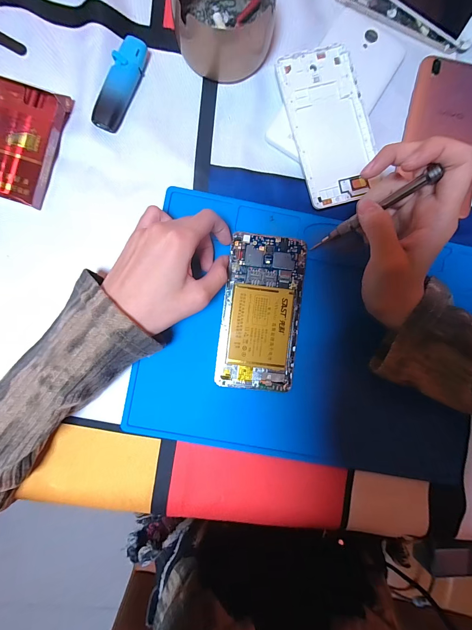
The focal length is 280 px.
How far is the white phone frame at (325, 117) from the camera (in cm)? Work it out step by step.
Opposite edges: (307, 51), (350, 202)
Actual span across the line of sight ≈ 14.8 cm
Span in pixels = sqrt((350 - 307)^2 + (202 - 51)^2) = 157 px
Distance = focal length * actual span / span in pixels = 280 * 14.8 / 157 = 26.4 cm
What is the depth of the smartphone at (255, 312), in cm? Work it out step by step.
Opposite edges: (270, 236), (251, 389)
Actual span across the line of sight ≈ 14.2 cm
Span in pixels = sqrt((270 - 251)^2 + (389 - 236)^2) = 154 px
Distance = focal length * actual span / span in pixels = 280 * 14.2 / 154 = 25.8 cm
